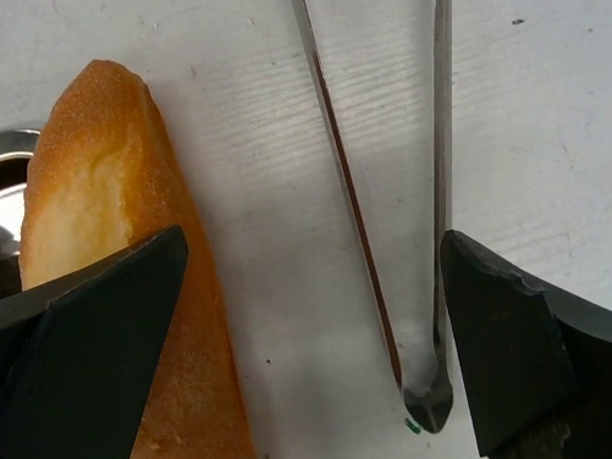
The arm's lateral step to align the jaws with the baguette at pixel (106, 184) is 0.06 m left.
